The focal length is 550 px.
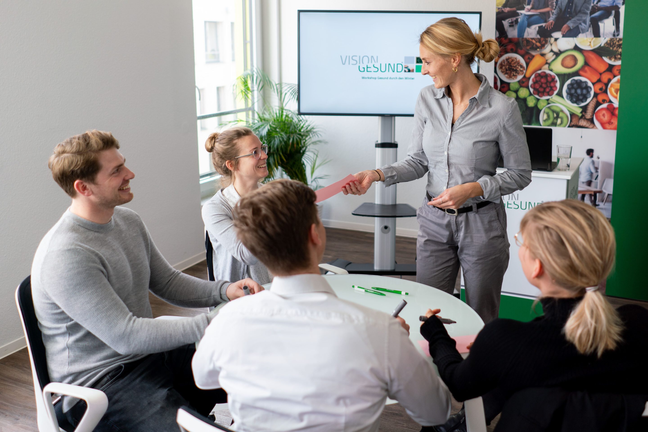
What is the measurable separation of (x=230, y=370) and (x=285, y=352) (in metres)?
0.14

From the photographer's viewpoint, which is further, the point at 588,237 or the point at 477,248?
the point at 477,248

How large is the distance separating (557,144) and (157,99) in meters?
2.98

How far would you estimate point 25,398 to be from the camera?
266cm

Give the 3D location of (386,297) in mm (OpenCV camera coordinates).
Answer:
(224, 289, 1967)

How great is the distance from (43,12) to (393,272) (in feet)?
9.03

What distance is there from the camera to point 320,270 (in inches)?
117

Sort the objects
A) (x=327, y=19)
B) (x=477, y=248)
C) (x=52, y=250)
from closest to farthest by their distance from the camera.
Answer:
1. (x=52, y=250)
2. (x=477, y=248)
3. (x=327, y=19)

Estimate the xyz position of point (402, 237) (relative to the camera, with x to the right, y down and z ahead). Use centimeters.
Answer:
(75, 21, 526)

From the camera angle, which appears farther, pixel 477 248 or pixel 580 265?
pixel 477 248

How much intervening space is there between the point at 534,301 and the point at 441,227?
1080 mm

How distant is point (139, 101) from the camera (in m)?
3.79

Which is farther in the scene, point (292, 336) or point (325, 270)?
point (325, 270)

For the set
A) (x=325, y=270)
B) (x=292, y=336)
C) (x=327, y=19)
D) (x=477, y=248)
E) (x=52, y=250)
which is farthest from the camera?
(x=327, y=19)

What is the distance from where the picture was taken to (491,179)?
2174 mm

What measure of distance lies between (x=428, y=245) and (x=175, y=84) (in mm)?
2582

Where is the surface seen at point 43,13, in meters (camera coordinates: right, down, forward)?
(-1.55, -1.12, 3.06)

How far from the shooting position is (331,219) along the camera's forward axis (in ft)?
18.5

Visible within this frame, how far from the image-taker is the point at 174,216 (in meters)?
4.25

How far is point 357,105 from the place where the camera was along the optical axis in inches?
158

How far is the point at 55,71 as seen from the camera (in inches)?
125

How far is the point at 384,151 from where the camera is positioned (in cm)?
394

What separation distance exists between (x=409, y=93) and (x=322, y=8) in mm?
1742
